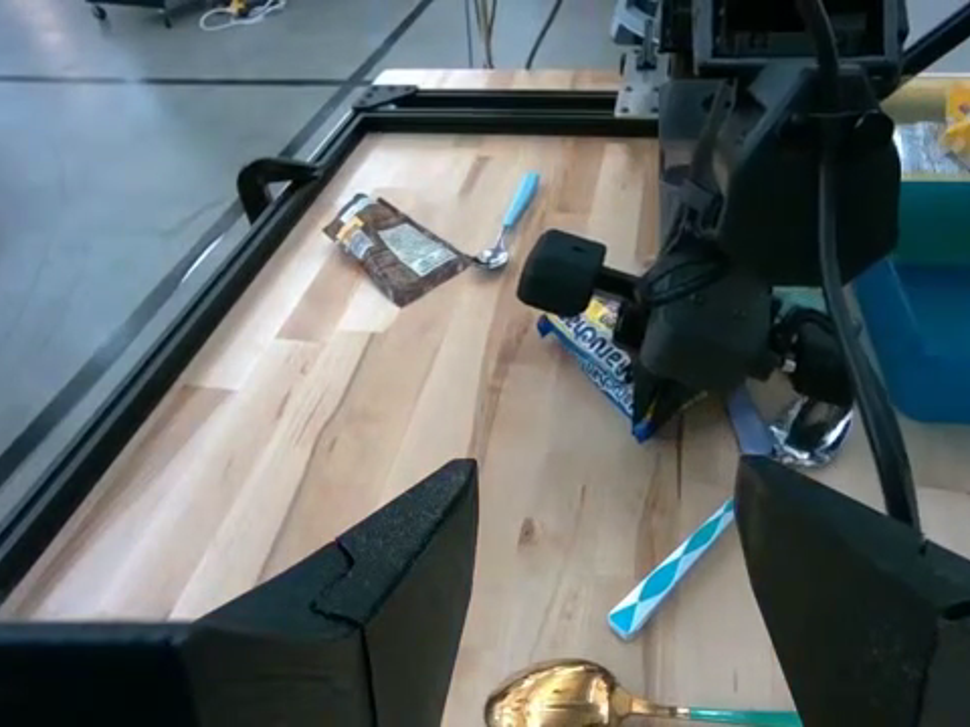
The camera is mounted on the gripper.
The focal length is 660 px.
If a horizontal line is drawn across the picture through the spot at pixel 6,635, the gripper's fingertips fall above it.
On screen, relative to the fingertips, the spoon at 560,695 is lower.
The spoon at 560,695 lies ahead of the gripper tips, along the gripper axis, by 0.127 m.
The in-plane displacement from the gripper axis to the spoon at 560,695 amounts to 0.006 m left and 0.180 m down.
